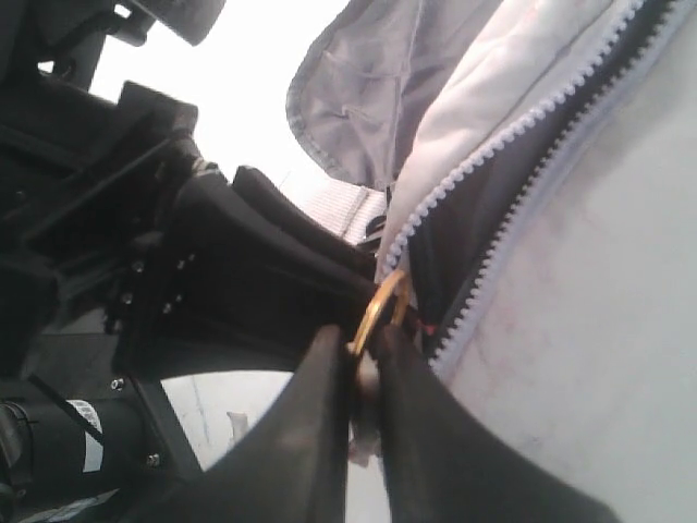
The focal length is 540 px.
Question: Please tell me the depth of the spot at (x=404, y=449) as seen from the camera.
Answer: About 75 mm.

Question: Report the depth value at the spot at (x=273, y=162).
Answer: About 407 mm.

Question: Along the viewing direction, how far away is the spot at (x=277, y=119)?
Answer: About 417 mm.

Question: Q: distance between the spot at (x=277, y=119) and the spot at (x=440, y=55)?
Answer: About 138 mm.

Question: Where along the depth axis is the spot at (x=171, y=350), counting from the camera?
Answer: About 153 mm.

Question: Please compare the spot at (x=344, y=216) and the spot at (x=340, y=78) and say which is nearer to the camera.
Answer: The spot at (x=344, y=216).

Question: How far is the spot at (x=440, y=55) from where the picture was taken?
Answer: About 343 mm.

